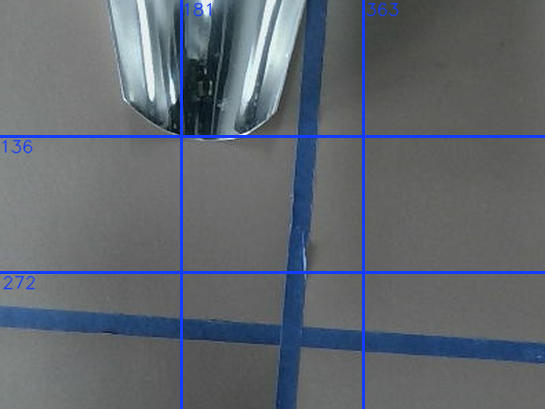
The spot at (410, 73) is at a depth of 31.4 cm.
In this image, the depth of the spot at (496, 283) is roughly 31.5 cm.
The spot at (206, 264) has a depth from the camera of 31.4 cm.
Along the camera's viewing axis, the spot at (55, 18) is 31.3 cm out.
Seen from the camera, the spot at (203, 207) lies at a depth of 31.4 cm.
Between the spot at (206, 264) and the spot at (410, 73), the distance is 13.8 cm.
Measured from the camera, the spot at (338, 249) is 31.4 cm away.
